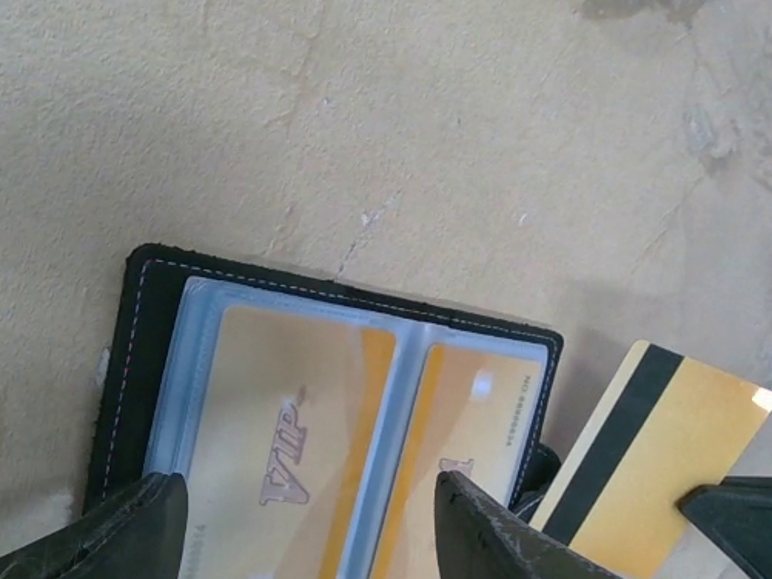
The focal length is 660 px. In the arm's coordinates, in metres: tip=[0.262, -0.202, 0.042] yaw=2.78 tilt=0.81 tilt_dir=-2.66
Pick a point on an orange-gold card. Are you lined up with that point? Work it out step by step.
Orange-gold card: at (302, 365)
Going straight down, the gripper lands at: (252, 451)
Gap right in the picture ≈ 0.015 m
Gap up in the picture ≈ 0.021 m
Picture right, in the arm's axes = (cos(yaw), sin(yaw)) = (cos(2.78), sin(2.78)) = (-0.935, 0.354)
Picture up, in the arm's axes = (-sin(yaw), cos(yaw)) = (-0.354, -0.935)
Move = gap right × picture right + gap up × picture up = 0.015 × (-0.935, 0.354) + 0.021 × (-0.354, -0.935) = (-0.021, -0.014) m
New position = tip + move = (0.262, -0.202) + (-0.021, -0.014) = (0.241, -0.216) m
Length of the move = √((-0.021)² + (-0.014)²) = 0.025 m
Lined up (within 0.02 m)? 0.025 ≥ 0.02, so no
